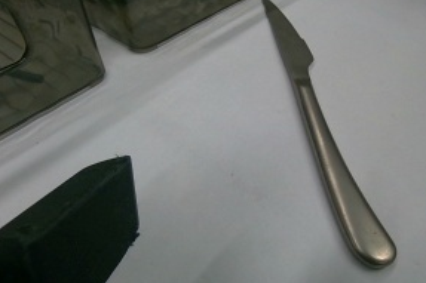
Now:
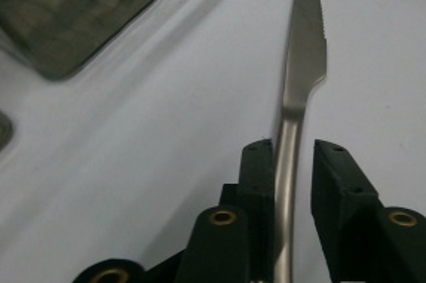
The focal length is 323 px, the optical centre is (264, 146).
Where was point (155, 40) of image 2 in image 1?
[210, 38]
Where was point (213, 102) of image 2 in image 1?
[248, 75]
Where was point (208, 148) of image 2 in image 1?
[243, 100]
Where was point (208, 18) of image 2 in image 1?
[249, 29]
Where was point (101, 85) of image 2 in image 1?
[169, 58]
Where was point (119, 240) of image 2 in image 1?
[171, 146]
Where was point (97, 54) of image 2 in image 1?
[169, 40]
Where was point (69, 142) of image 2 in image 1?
[142, 87]
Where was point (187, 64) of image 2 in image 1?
[232, 53]
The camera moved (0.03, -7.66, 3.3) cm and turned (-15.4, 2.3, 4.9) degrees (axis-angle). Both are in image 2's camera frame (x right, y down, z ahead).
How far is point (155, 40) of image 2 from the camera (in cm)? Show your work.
In image 1: (210, 38)
Lens distortion: small
Corrected for the turn = (210, 38) rotated by (15.4, -2.3, -4.9) degrees = (173, -66)
Disparity in y = -66 - 40 = -106 px
Pixels from centre = -66 - 146 = -212 px
Depth = (focal length * move down - pixels from centre * move ahead) / disparity = (323 * (-7.66) - (-212) * 3.3) / (-106) = (-2474.18 - (-699.6)) / (-106) = -1774.58 / (-106) = 16.7 cm
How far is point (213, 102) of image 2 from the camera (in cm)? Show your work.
In image 1: (248, 75)
Lens distortion: small
Corrected for the turn = (248, 75) rotated by (15.4, -2.3, -4.9) degrees = (222, -22)
Disparity in y = -22 - 102 = -124 px
Pixels from centre = -22 - 146 = -168 px
Depth = (focal length * move down - pixels from centre * move ahead) / disparity = (323 * (-7.66) - (-168) * 3.3) / (-124) = (-2474.18 - (-554.4)) / (-124) = -1919.78 / (-124) = 15.5 cm
